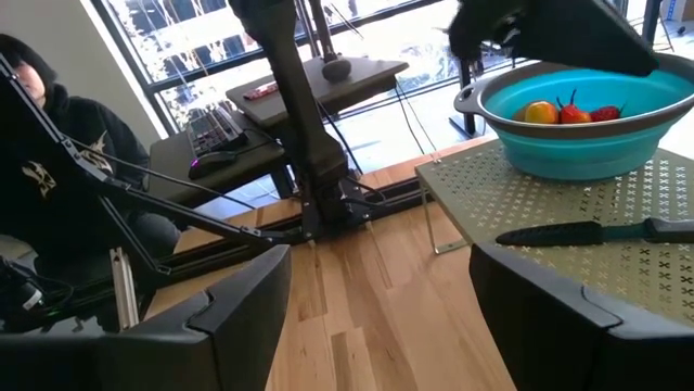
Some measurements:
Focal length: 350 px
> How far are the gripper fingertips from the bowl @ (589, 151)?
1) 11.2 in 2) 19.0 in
1)
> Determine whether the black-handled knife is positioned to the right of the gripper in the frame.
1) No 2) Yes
2)
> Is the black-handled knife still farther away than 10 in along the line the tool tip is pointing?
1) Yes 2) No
2)
